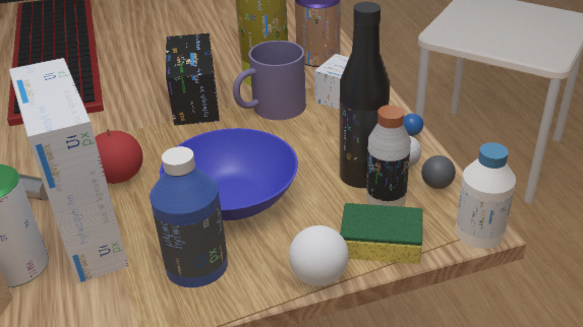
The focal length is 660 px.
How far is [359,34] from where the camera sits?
73.3cm

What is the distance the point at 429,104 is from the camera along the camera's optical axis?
8.108 ft

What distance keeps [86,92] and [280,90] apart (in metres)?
0.301

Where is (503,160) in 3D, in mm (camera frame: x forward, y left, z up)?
(688, -224, 3)

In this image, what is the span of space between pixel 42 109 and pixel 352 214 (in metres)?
0.337

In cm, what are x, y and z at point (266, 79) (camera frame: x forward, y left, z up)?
(94.0, 3.5, 11.8)

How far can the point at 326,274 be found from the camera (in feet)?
2.211

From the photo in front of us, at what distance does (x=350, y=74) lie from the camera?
2.494 ft

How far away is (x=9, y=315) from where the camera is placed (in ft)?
2.302

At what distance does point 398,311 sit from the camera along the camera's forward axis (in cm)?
167.2

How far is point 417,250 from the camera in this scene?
713 mm

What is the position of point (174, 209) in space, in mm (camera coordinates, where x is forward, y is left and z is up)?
(655, 113, -45)

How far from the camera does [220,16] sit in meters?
1.280

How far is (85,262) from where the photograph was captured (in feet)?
2.357
